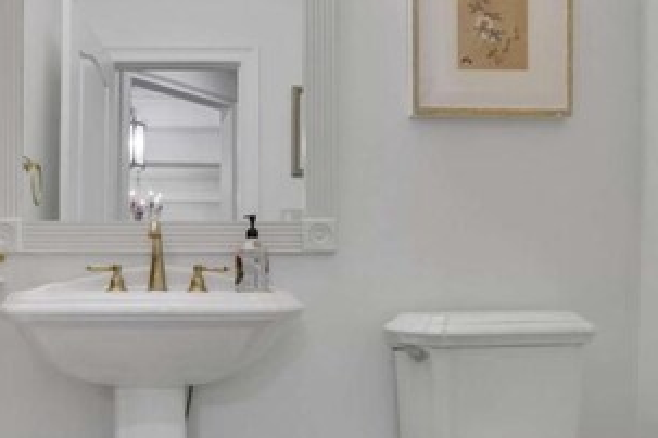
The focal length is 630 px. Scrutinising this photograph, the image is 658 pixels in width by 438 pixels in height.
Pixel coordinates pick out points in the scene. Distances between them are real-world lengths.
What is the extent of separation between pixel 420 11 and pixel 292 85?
15.5 inches

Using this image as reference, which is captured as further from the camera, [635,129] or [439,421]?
[635,129]

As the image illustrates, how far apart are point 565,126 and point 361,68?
0.58 meters

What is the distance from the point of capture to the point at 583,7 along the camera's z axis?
192cm

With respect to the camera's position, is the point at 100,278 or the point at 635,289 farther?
the point at 635,289

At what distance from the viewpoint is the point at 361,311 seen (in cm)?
170

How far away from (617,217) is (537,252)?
0.79 ft

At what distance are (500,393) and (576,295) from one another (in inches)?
18.0

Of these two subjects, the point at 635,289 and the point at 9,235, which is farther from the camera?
the point at 635,289

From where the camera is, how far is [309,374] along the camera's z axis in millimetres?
1661

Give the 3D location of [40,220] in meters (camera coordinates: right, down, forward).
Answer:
(-0.76, 0.00, 1.56)

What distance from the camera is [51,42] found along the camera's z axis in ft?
5.31

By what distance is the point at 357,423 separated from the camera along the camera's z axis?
1.67 meters

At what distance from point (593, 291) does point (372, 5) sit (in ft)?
3.21

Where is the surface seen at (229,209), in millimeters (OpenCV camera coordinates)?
(-272, -23, 1658)

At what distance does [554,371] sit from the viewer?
154cm

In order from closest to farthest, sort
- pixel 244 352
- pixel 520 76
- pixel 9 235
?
pixel 244 352 → pixel 9 235 → pixel 520 76

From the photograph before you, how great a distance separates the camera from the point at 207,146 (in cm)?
166

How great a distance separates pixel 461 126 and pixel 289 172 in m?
0.48

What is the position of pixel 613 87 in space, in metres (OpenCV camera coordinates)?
(0.75, -0.34, 1.91)

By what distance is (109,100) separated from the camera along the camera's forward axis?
5.36 ft

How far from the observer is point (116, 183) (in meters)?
1.60

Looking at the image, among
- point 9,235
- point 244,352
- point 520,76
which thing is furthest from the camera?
point 520,76
